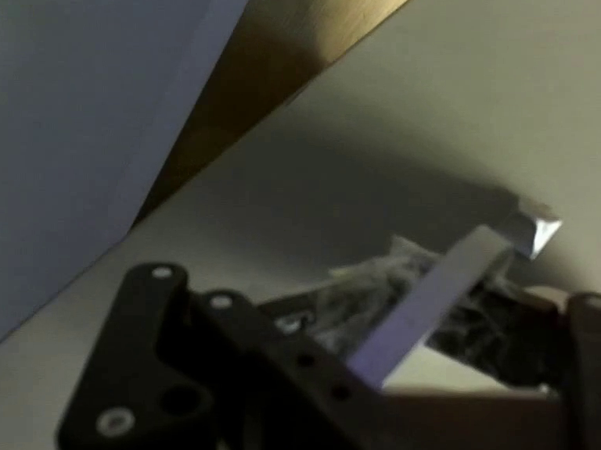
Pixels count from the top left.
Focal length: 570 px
depth reading for the point at (156,271): 13 centimeters
d(the point at (499,307), the point at (145,407)): 9 centimeters
depth of the point at (88,416): 8 centimeters
nearer the camera, the point at (511,426) or the point at (239,63): the point at (511,426)
the point at (145,407) range from camera: 8 centimeters
the point at (88,416) → the point at (154,12) length: 38 centimeters
